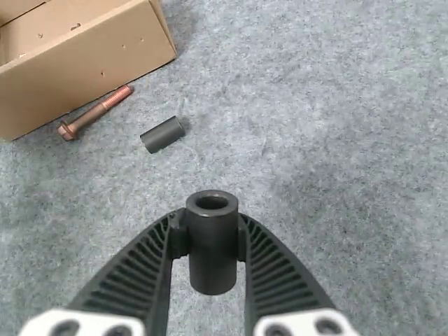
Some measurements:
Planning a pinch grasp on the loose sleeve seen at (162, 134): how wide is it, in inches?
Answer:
Maybe 0.7 in.
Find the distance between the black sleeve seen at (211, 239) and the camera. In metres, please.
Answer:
The camera is 0.119 m from the black sleeve seen at (211, 239).
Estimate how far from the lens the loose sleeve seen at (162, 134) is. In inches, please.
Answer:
About 10.1 in from the camera.
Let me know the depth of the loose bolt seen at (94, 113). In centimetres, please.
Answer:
28.8 cm.
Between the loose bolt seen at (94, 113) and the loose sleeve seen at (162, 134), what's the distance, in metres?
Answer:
0.078 m or so.
